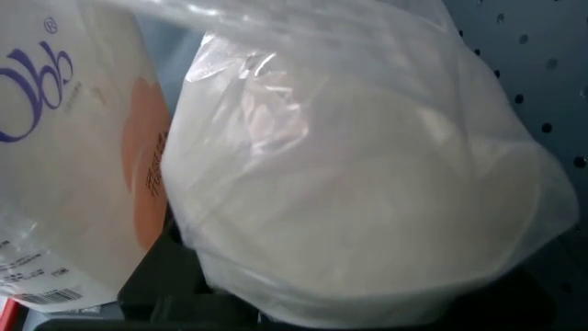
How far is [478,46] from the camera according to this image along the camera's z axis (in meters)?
0.229

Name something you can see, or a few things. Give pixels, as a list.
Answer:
- held pack [357,175]
- larger pack [63,157]

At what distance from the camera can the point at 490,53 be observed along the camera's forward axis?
219mm

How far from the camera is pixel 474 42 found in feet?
0.760
